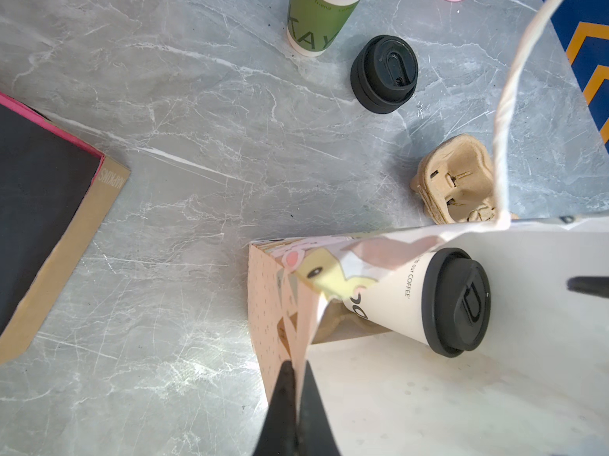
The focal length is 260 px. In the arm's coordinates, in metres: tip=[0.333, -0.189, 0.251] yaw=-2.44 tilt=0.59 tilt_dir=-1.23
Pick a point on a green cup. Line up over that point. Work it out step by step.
Green cup: at (317, 14)
Going straight down, the gripper lands at: (252, 285)
Error right in the picture ~ 0.059 m
Error up in the picture ~ 0.277 m
Picture right, in the arm's axes = (cos(yaw), sin(yaw)) = (cos(-2.44), sin(-2.44)) = (-0.764, -0.645)
Picture up, in the arm's axes = (-sin(yaw), cos(yaw)) = (0.645, -0.764)
Move = error right * picture right + error up * picture up = 0.059 * (-0.764, -0.645) + 0.277 * (0.645, -0.764) = (0.134, -0.250) m
Goal = tip + move = (0.333, -0.189) + (0.134, -0.250) = (0.467, -0.439) m
Distance to move = sqrt(0.134**2 + (-0.250)**2) = 0.284 m
Lined up before moving (within 0.02 m)? 0.284 >= 0.02, so no
